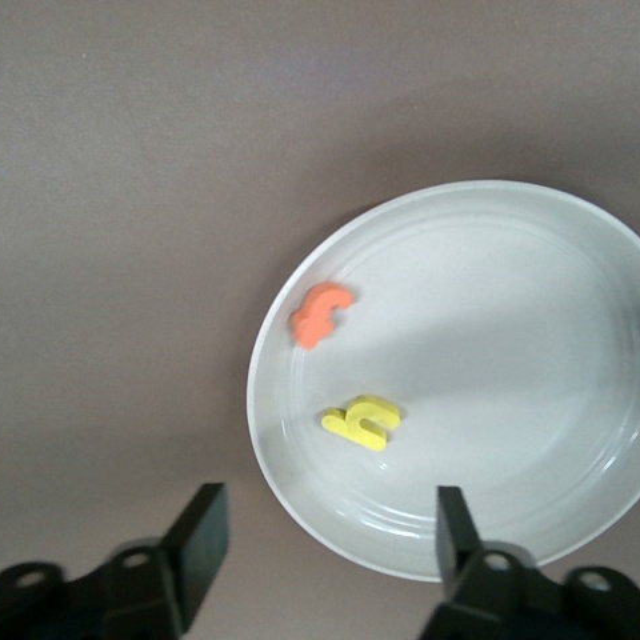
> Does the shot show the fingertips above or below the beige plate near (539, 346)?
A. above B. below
B.
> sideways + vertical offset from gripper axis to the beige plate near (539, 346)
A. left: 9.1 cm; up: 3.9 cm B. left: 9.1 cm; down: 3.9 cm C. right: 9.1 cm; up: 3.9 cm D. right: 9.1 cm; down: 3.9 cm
C.
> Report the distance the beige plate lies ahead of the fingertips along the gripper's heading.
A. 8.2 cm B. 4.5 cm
A.
